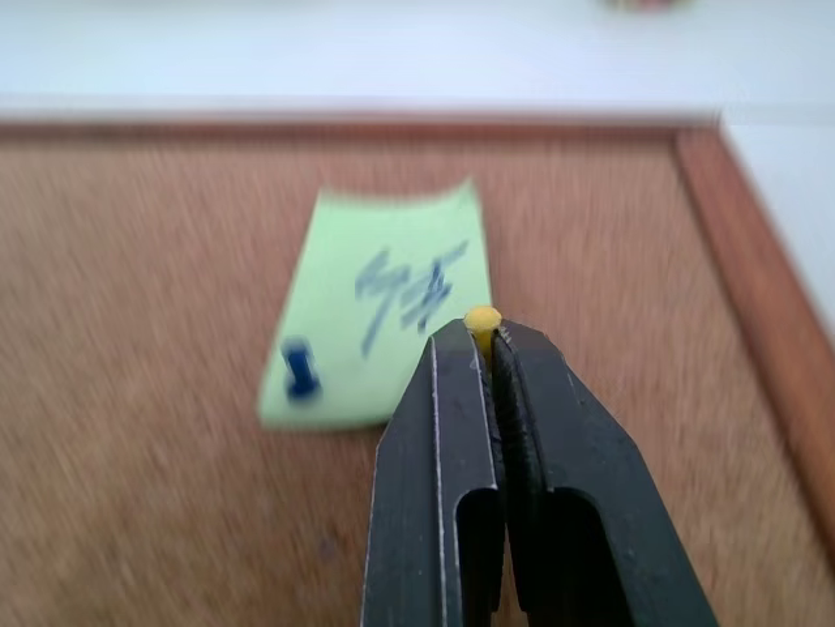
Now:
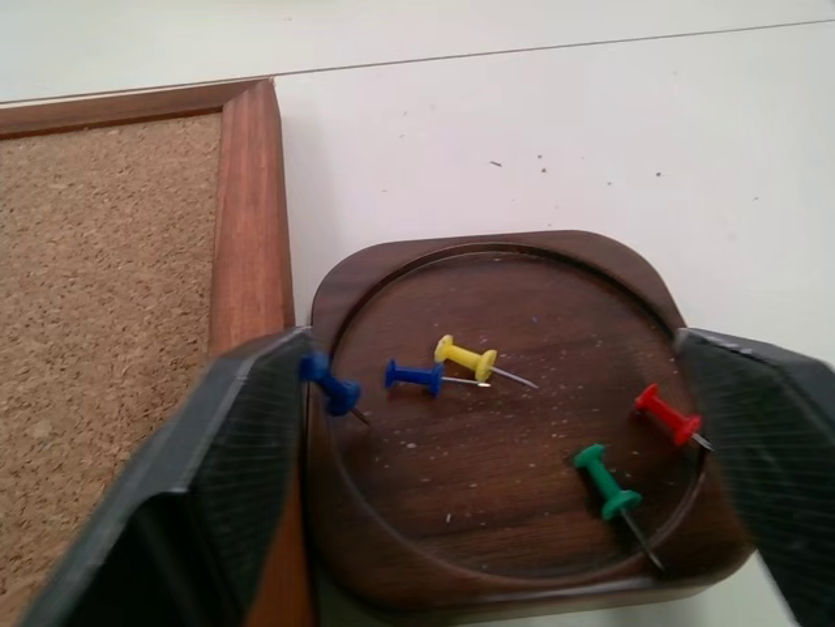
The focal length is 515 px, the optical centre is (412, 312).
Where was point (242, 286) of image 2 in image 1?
[789, 364]
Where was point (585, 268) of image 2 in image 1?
out of view
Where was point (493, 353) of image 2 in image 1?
out of view
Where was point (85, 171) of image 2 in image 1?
[543, 192]
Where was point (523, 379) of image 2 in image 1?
out of view
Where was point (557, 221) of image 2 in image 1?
out of view
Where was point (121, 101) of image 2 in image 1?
[569, 127]
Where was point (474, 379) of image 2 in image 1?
out of view
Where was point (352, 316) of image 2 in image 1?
out of view
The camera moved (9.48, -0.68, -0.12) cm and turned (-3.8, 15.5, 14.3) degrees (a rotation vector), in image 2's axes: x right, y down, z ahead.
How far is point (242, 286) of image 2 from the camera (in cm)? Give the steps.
Same point in image 1: (789, 364)
Lens distortion: small
Without the rotation = (789, 364) rotated by (3.8, -15.5, -14.3) degrees = (605, 259)
Disparity in x = 605 - 242 = 363 px
Pixels from centre = 605 - 412 = 193 px
Depth = (focal length × move right - pixels from centre × move ahead) / disparity = (515 × 9.48 - 193 × (-0.12)) / 363 = (4882.2 - (-23.16)) / 363 = 4905.36 / 363 = 13.5 cm
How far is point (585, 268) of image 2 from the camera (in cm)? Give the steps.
Same point in image 1: out of view, so can't triangulate
Depth by eye ≈ 14.4 cm
